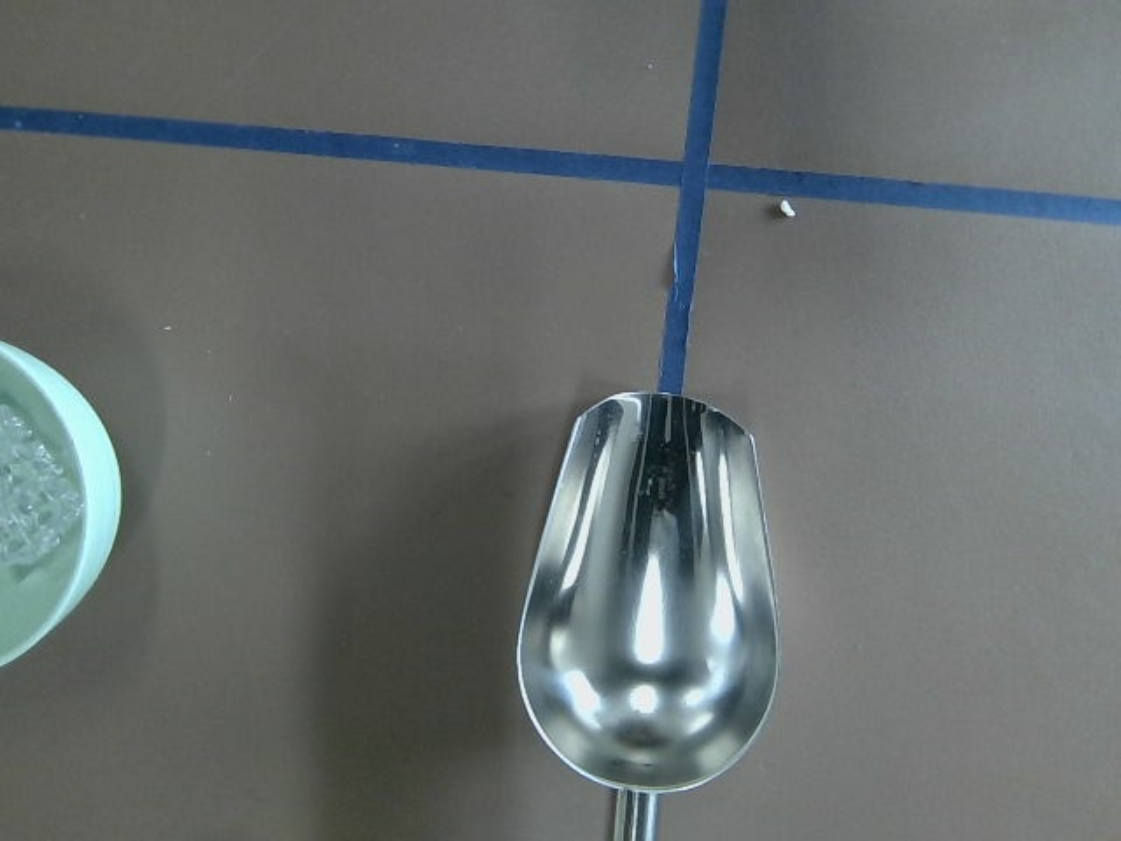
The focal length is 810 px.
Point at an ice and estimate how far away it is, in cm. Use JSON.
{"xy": [41, 498], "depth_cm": 33.9}
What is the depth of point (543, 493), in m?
0.34
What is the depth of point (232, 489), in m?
0.35
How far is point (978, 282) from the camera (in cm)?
32.3
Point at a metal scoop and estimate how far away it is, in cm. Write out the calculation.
Pixel: (648, 640)
Opposite edges: (522, 616), (775, 616)
Size in pixels = 775 - 522 = 253 px
Real size ~ 9.7 cm
Distance from the camera = focal length * real size / size in pixels = 810 * 9.7 / 253 = 31.1 cm
